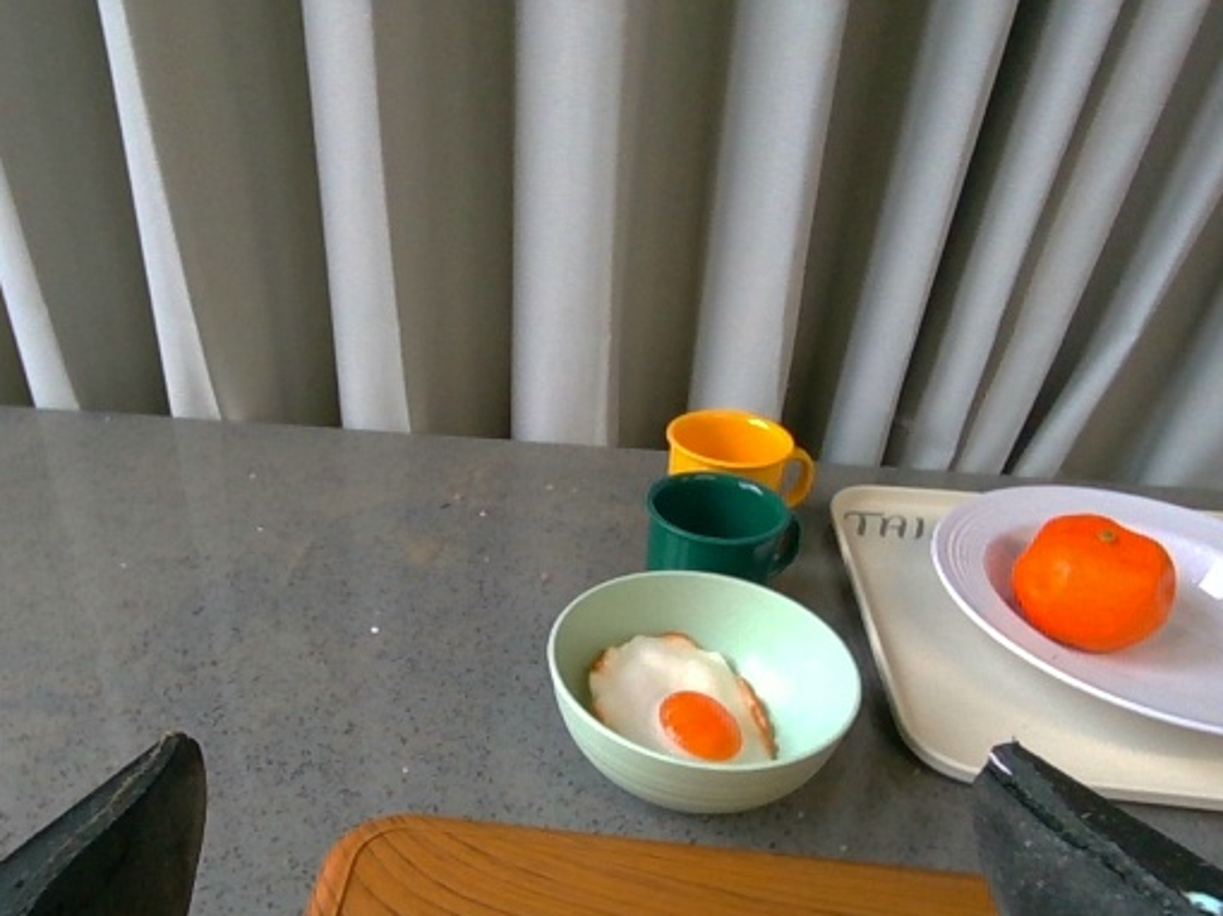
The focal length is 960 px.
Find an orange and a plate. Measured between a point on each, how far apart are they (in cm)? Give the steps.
Orange: at (1097, 583), depth ≈ 47.2 cm
Plate: at (1197, 675), depth ≈ 48.5 cm
Difference across the image ≈ 7.6 cm
Depth difference = 48.5 - 47.2 = 1.3 cm
Total distance = √(difference across the image² + depth difference²) = √(7.6² + 1.3²) = 7.7 cm
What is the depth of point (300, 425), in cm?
73.8
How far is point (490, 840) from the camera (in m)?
0.38
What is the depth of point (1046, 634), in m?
0.51
